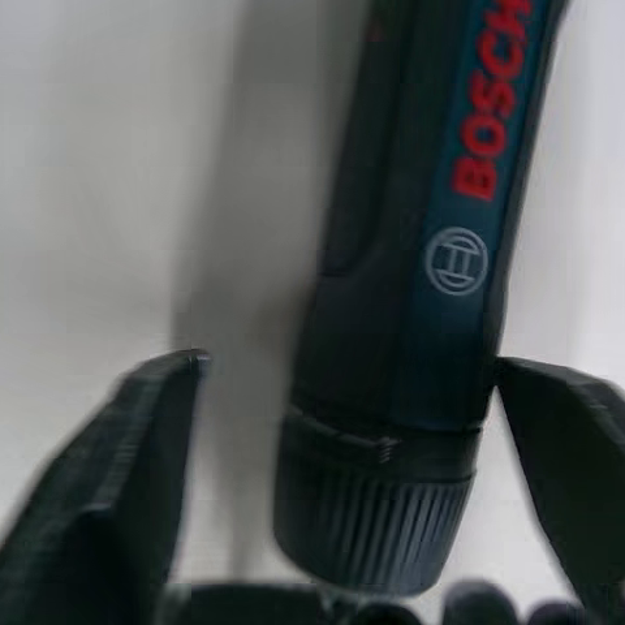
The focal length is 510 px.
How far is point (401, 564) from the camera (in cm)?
9.3
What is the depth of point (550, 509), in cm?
8.7
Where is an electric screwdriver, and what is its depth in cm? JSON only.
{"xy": [396, 352], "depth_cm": 8.8}
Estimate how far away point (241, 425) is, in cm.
10.9
